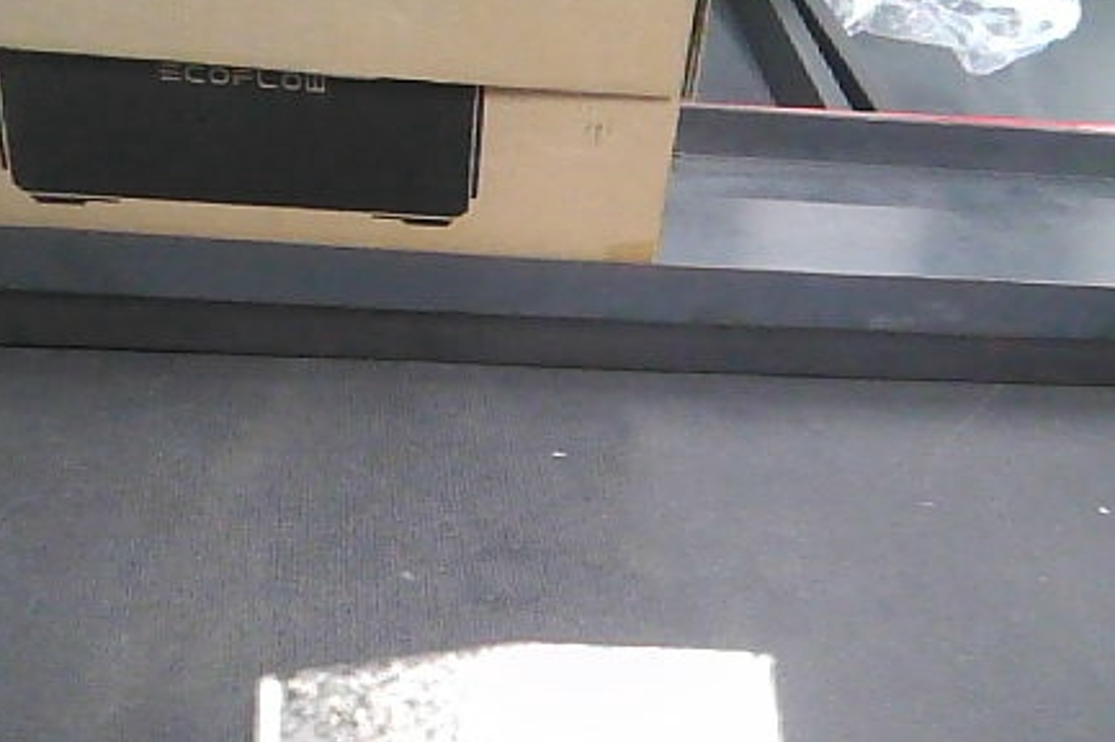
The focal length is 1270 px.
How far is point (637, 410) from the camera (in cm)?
75.5
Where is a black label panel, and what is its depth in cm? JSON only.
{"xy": [225, 78], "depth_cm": 65.8}
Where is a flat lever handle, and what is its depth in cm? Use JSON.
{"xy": [516, 709], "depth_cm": 10.5}
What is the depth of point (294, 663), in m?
0.583
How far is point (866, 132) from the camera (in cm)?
103.4
